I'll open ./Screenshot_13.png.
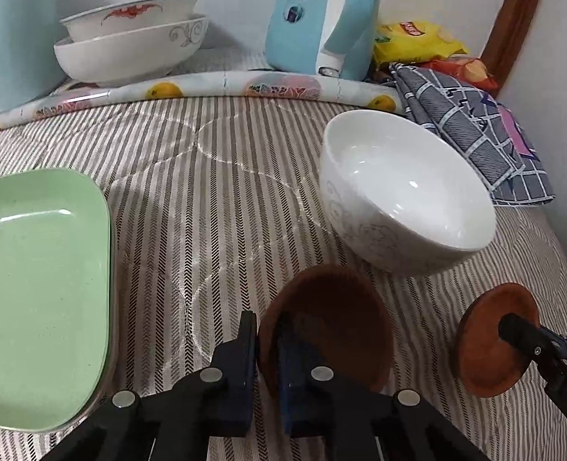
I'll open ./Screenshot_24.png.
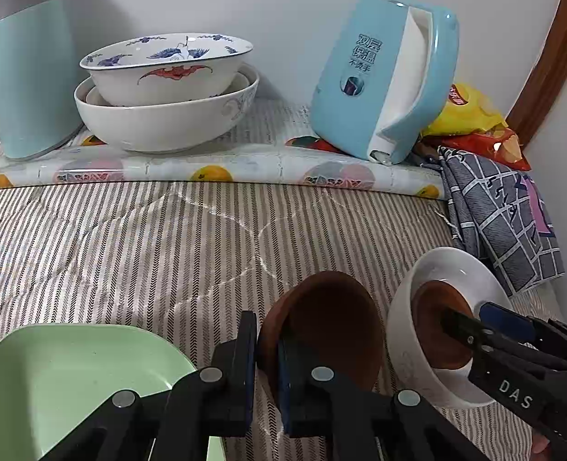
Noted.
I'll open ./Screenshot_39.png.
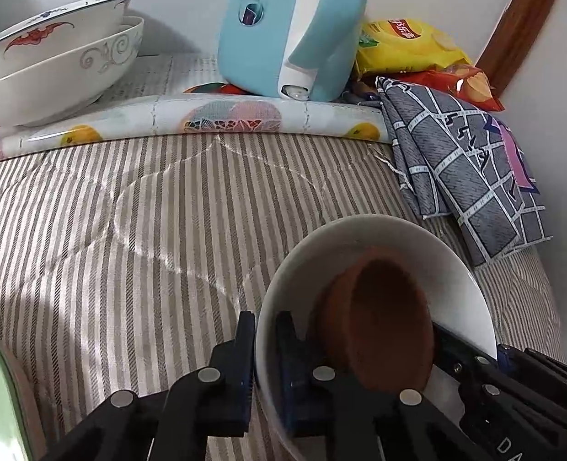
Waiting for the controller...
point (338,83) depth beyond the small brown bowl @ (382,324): 13 cm
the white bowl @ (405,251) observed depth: 14 cm
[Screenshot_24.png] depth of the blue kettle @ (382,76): 25 cm
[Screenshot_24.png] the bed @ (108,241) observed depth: 20 cm
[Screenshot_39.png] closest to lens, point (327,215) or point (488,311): point (488,311)
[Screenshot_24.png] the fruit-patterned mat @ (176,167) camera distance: 24 cm
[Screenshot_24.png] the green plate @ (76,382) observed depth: 11 cm
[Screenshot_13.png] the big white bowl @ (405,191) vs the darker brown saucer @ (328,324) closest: the darker brown saucer
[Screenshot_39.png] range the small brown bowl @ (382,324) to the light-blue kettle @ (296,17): 23 cm
